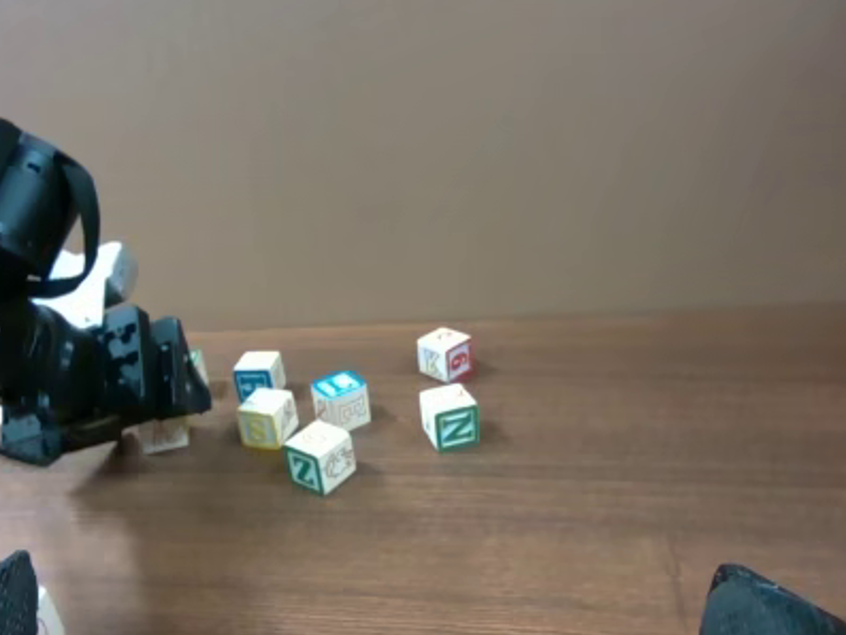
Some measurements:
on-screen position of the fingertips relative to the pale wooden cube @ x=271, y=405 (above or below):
below
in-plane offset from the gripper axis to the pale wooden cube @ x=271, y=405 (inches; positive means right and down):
-2.7, 6.3
